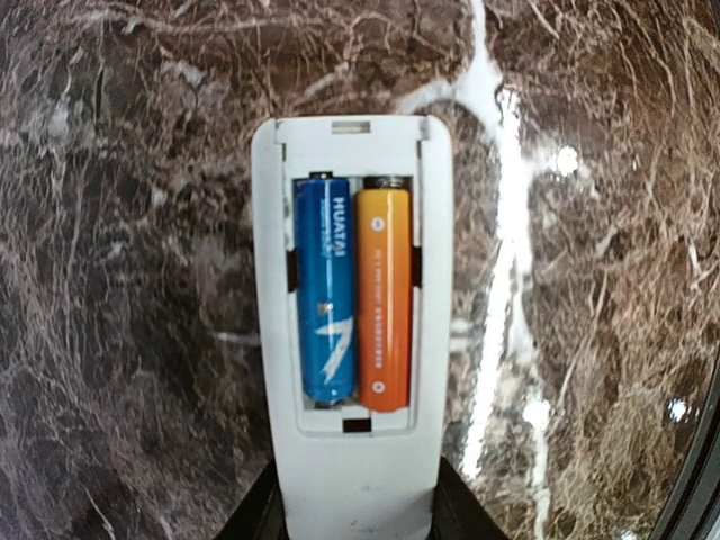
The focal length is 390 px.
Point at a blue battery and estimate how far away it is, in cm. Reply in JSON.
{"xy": [323, 203], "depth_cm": 6.5}
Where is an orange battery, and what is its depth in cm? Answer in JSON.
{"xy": [384, 231], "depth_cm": 6.6}
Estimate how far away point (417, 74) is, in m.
0.094
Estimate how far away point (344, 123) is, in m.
0.064
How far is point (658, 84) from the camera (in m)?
0.090
